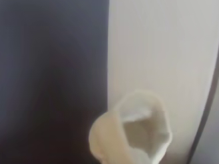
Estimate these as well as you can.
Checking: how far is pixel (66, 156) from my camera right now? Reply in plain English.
As far as I can tell, pixel (66, 156) is 1132 millimeters from the camera.
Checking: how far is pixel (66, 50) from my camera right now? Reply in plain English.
As far as I can tell, pixel (66, 50) is 959 millimeters from the camera.
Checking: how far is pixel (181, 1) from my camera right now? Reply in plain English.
As far as I can tell, pixel (181, 1) is 649 millimeters from the camera.
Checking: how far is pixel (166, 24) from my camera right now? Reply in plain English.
As far as I can tell, pixel (166, 24) is 727 millimeters from the camera.
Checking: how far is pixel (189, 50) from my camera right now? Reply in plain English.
As far as I can tell, pixel (189, 50) is 665 millimeters from the camera.
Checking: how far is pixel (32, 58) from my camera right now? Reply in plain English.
As far as I can tell, pixel (32, 58) is 879 millimeters from the camera.
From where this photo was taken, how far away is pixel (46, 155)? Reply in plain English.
The range from the camera to pixel (46, 155) is 1054 millimeters.
